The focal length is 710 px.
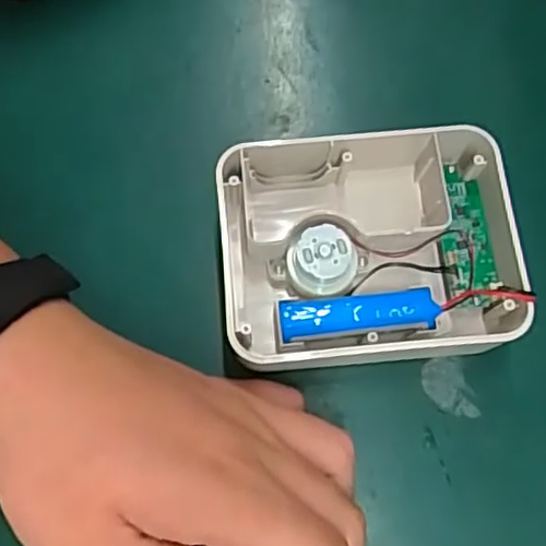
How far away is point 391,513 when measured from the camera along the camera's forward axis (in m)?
0.32

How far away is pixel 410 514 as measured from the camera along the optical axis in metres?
0.32

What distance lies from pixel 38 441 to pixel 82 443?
0.01 meters

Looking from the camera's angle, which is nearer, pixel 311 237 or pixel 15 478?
pixel 15 478

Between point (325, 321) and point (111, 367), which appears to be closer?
point (111, 367)

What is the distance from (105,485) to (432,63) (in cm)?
27.5

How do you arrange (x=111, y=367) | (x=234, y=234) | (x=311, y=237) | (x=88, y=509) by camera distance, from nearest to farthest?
(x=88, y=509), (x=111, y=367), (x=311, y=237), (x=234, y=234)

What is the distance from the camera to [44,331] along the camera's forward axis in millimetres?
262

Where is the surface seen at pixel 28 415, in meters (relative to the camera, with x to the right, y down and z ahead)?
(-0.084, 0.049, 0.247)

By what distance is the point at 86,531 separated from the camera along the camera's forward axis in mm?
239

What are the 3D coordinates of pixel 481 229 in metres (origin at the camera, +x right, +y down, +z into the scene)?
(0.096, -0.020, 0.334)

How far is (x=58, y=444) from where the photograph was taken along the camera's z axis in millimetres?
243

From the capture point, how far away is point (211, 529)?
9.73 inches

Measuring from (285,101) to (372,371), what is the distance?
145 millimetres

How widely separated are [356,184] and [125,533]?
19.2 centimetres

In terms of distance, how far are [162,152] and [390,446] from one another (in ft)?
0.60

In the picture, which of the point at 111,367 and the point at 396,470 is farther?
the point at 396,470

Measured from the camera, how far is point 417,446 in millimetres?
327

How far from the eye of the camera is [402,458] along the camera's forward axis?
0.33 m

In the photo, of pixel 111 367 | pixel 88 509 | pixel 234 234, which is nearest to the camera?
pixel 88 509

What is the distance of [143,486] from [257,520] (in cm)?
4.1

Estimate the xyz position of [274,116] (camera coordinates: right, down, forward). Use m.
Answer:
(0.001, -0.082, 0.367)

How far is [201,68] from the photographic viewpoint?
1.221 ft
